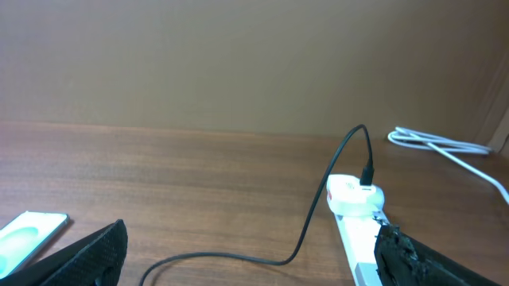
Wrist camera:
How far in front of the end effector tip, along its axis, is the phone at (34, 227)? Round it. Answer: About 18cm
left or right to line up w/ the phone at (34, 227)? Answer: Left
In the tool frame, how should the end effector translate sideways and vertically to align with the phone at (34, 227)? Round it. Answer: 28cm left, then 16cm down
